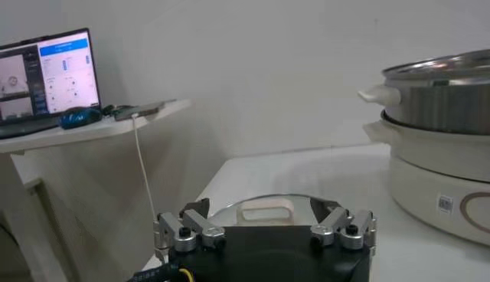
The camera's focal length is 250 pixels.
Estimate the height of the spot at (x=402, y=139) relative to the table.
12.8 cm
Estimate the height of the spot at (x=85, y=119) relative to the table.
21.8 cm
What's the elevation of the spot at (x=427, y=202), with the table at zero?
4.5 cm
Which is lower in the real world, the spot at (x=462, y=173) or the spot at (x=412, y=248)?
The spot at (x=412, y=248)
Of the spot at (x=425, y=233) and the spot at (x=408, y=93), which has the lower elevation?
The spot at (x=425, y=233)
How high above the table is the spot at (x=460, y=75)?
21.5 cm
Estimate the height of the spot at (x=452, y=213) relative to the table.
4.3 cm
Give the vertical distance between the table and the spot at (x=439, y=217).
2.9 cm
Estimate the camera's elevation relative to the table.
25.8 cm
